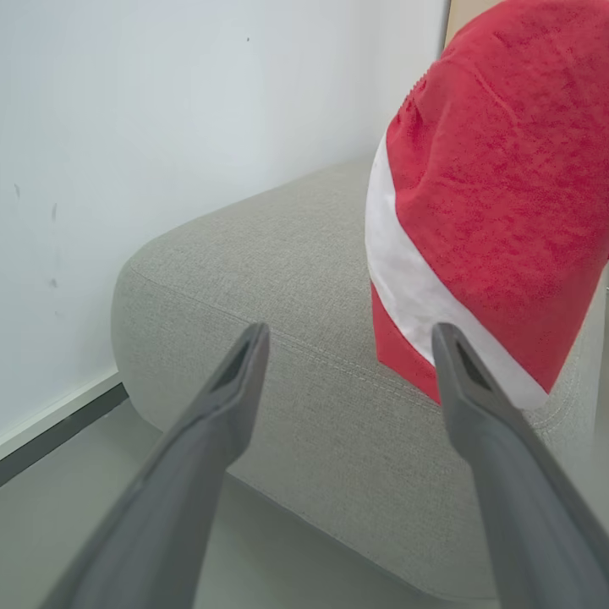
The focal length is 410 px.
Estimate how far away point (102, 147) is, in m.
0.552
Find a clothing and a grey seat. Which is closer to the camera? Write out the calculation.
Clothing: at (528, 176), depth ≈ 19.8 cm
Grey seat: at (351, 459), depth ≈ 38.3 cm
Depths: 19.8 < 38.3
Answer: clothing
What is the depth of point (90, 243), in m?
0.581
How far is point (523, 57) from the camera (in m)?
0.190
